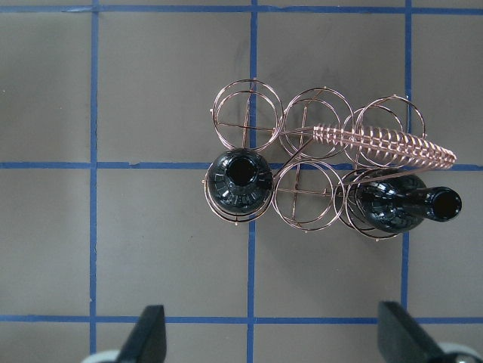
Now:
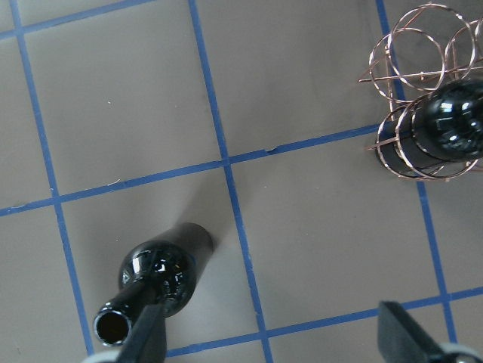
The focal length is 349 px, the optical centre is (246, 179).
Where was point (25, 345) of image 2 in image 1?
out of view
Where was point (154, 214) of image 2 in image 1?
[22, 196]
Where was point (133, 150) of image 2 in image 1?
[15, 137]
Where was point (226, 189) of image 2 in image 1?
[88, 188]
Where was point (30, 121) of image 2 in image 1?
out of view
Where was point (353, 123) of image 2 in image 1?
[208, 158]
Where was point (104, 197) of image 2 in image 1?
out of view
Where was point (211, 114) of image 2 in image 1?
[90, 121]
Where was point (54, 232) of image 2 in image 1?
out of view
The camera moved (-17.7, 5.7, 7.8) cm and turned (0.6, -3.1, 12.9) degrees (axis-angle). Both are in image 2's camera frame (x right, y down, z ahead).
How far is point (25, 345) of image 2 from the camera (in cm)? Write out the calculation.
In image 1: out of view, so can't triangulate
Estimated depth ≈ 48.6 cm
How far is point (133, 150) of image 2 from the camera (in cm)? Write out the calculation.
In image 1: (15, 137)
Lens distortion: small
With the camera's turn undone = (15, 137) rotated by (-0.6, 3.1, -12.9) degrees = (38, 191)
Parallax in x = 38 - 133 = -95 px
Pixels from centre = 38 - 246 = -208 px
Depth = (focal length · move right - pixels from centre · move ahead) / parallax = (349 · (-17.7) - (-208) · 7.8) / (-95) = (-6177.3 - (-1622.4)) / (-95) = -4554.9 / (-95) = 47.9 cm
